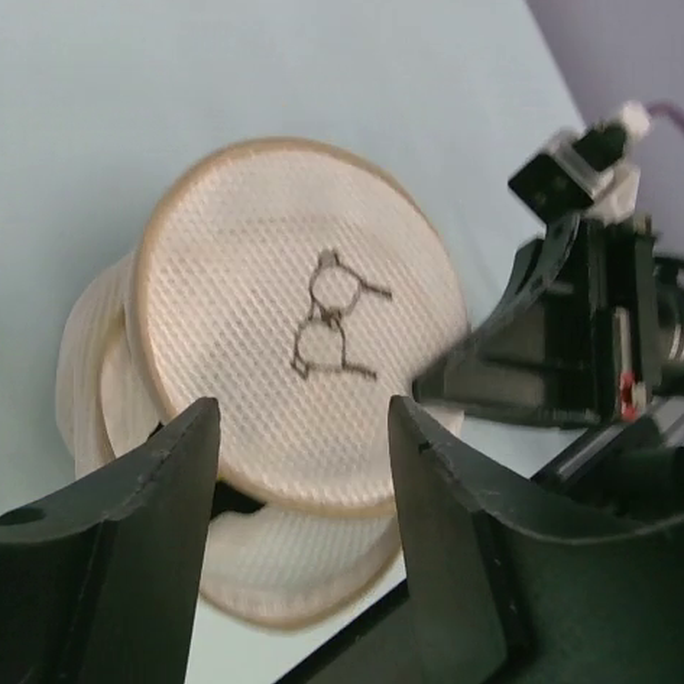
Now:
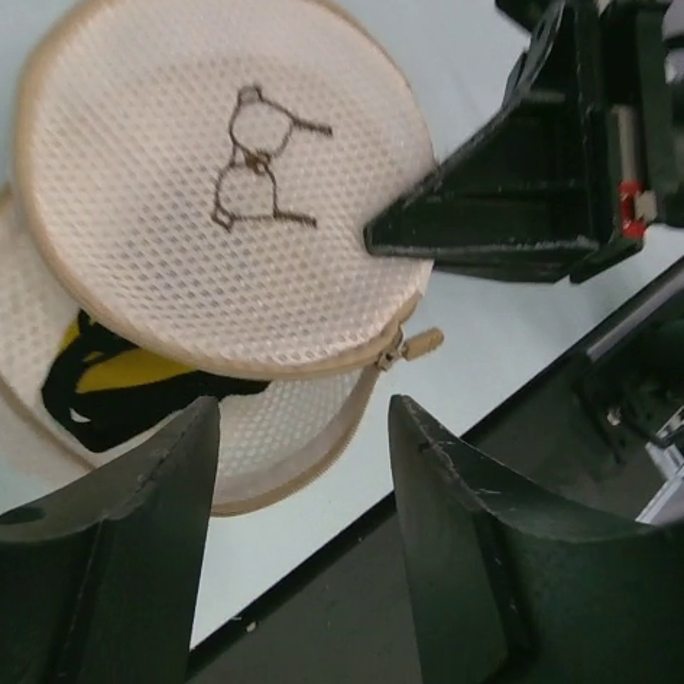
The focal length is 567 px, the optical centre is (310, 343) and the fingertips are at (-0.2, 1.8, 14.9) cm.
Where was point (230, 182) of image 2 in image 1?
[308, 334]
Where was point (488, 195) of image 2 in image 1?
[513, 364]
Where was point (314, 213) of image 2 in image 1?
[374, 367]
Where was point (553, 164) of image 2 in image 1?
[566, 345]
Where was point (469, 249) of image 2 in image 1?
[499, 409]
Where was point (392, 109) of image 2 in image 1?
[438, 279]
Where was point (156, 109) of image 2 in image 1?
[252, 266]
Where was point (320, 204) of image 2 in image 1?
[379, 359]
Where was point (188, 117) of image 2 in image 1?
[277, 275]
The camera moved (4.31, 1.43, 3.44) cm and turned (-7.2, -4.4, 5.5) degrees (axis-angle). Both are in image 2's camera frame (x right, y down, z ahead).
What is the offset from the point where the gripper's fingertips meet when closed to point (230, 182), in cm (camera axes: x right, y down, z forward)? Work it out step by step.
Match in image 1: (308, 334)
Lens distortion: small
With the camera's turn undone = (308, 334) rotated by (7.2, 4.4, -5.5) degrees = (347, 260)
Shift in x = 347 - 230 = 117 px
Pixels from centre = 347 - 310 = 37 px
Depth = (focal length * move right - pixels from centre * move ahead) / shift = (567 * 4.31 - 37 * 3.44) / 117 = (2443.77 - 127.28) / 117 = 2316.49 / 117 = 19.8 cm
Right of the camera = (x - centre x) * depth / focal length = (230 - 310) * 19.8 / 567 = -2.8 cm
Down from the camera = (y - centre y) * depth / focal length = (182 - 343) * 19.8 / 567 = -5.6 cm
From the fingertips = (right, down, depth) - fingertips = (-2.8, -5.6, 19.8) - (-0.2, 1.8, 14.9) = (-2.6, -7.4, 4.9) cm
Between the fingers? no
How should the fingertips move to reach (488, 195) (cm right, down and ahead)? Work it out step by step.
Match in image 1: (513, 364)
Lens distortion: small
With the camera's turn undone = (513, 364) rotated by (7.2, 4.4, -5.5) degrees = (563, 270)
Shift in x = 563 - 488 = 75 px
Pixels from centre = 563 - 310 = 253 px
Depth = (focal length * move right - pixels from centre * move ahead) / shift = (567 * 4.31 - 253 * 3.44) / 75 = (2443.77 - 870.32) / 75 = 1573.45 / 75 = 21.0 cm
Right of the camera = (x - centre x) * depth / focal length = (488 - 310) * 21.0 / 567 = 6.6 cm
Down from the camera = (y - centre y) * depth / focal length = (195 - 343) * 21.0 / 567 = -5.5 cm
From the fingertips = (right, down, depth) - fingertips = (6.6, -5.5, 21.0) - (-0.2, 1.8, 14.9) = (6.8, -7.3, 6.1) cm
Between the fingers? no
